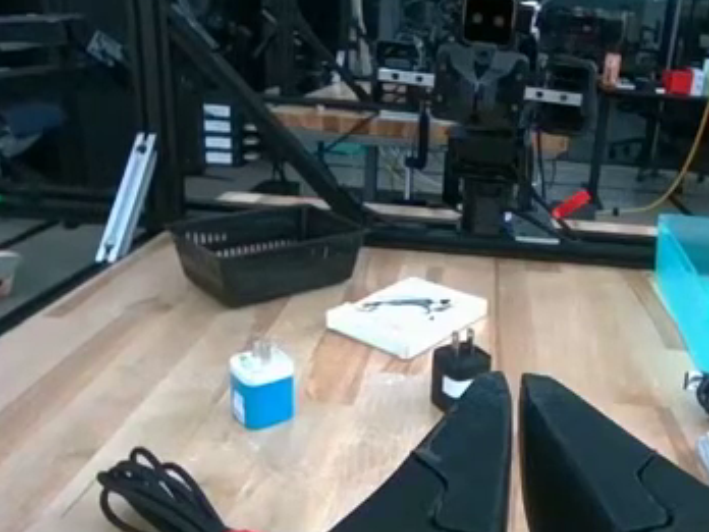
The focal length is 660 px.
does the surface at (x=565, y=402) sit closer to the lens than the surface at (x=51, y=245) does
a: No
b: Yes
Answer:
b: Yes
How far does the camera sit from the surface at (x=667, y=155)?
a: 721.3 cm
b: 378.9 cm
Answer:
b: 378.9 cm
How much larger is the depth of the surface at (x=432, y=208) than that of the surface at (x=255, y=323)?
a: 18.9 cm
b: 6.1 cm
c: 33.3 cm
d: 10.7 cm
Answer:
c: 33.3 cm
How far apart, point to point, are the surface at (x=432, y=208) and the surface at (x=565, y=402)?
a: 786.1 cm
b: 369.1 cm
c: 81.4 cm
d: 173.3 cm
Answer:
c: 81.4 cm
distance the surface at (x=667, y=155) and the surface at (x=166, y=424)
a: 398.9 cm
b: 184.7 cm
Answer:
a: 398.9 cm
